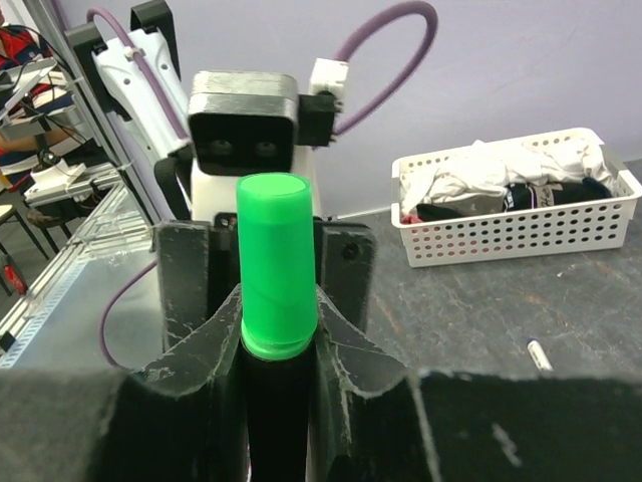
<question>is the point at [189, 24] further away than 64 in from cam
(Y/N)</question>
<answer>N</answer>
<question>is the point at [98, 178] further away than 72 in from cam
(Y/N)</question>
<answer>N</answer>
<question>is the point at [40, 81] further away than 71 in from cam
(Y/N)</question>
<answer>N</answer>
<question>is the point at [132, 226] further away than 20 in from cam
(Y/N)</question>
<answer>Y</answer>
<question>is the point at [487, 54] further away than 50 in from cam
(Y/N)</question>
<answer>N</answer>
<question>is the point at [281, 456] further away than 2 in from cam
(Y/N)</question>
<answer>Y</answer>
